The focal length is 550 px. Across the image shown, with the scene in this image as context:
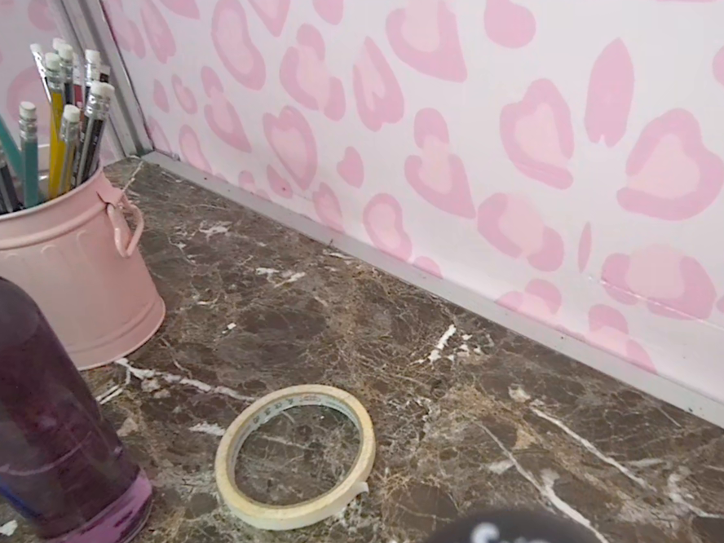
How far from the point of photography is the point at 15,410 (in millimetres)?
247

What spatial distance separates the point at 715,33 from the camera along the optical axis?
0.855 feet

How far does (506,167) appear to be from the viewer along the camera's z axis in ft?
1.269

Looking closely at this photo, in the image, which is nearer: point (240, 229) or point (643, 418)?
point (643, 418)

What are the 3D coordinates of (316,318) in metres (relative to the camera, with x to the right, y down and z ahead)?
(-0.031, 0.036, 0.435)

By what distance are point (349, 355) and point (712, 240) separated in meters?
0.249

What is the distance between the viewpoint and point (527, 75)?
34.7cm

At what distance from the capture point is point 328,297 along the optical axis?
0.453m

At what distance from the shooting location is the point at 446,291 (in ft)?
1.466

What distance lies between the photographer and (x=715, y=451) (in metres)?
0.285

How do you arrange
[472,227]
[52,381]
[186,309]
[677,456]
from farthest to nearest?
[186,309]
[472,227]
[677,456]
[52,381]

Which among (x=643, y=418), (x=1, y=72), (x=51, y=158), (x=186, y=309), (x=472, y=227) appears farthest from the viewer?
(x=1, y=72)

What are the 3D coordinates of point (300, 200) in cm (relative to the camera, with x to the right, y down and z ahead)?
(-5.6, -6.4, 58.6)

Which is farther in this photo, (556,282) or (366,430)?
(556,282)

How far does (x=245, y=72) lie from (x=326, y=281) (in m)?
0.209

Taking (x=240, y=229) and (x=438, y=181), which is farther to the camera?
(x=240, y=229)

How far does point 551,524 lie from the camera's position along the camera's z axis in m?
0.055

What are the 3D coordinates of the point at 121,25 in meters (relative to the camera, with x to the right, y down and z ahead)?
(-0.248, -0.240, 0.680)

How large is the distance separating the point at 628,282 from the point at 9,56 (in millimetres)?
659

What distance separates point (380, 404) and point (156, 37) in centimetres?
46.5

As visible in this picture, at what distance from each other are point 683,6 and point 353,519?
0.998 feet

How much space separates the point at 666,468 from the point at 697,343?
3.60 inches

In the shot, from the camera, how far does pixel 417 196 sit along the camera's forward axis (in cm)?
46.3
